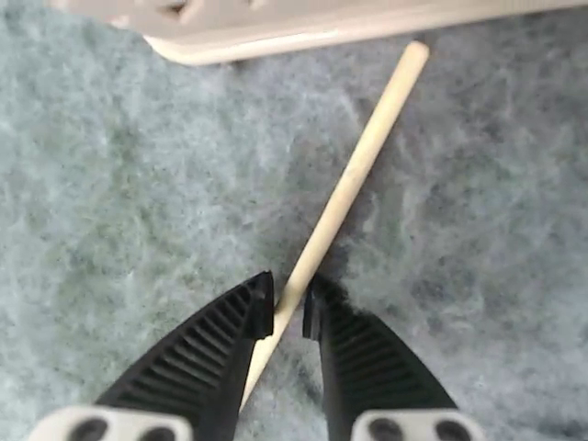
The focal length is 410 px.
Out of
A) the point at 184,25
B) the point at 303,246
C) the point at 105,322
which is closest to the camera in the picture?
the point at 184,25

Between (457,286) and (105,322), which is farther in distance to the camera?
(105,322)

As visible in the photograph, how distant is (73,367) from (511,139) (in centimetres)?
15.8

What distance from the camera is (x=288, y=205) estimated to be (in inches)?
4.69

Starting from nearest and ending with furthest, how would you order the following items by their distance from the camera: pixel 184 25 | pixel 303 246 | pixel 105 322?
pixel 184 25 < pixel 303 246 < pixel 105 322

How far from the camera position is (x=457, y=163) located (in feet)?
0.350

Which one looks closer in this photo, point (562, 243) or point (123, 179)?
point (562, 243)

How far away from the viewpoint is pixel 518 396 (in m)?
0.115

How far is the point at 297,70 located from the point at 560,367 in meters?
0.107

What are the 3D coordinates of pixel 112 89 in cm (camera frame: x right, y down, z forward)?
(-5.7, -3.9, 12.4)

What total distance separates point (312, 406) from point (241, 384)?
3.8cm

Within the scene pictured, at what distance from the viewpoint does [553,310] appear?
0.109 meters

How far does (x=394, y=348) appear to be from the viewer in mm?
98

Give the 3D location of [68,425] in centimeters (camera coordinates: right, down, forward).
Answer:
(-4.1, 3.5, 7.1)

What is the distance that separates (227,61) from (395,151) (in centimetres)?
5.2

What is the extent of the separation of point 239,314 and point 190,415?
31mm

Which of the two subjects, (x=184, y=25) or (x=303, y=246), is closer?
(x=184, y=25)

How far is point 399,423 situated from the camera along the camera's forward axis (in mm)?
76

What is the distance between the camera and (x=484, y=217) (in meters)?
0.108

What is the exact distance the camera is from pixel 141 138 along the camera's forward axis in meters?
0.125

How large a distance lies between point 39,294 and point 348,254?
0.361 ft

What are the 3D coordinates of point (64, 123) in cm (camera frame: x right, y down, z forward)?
(-7.5, -3.1, 13.0)

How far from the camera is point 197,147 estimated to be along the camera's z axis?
0.122 m
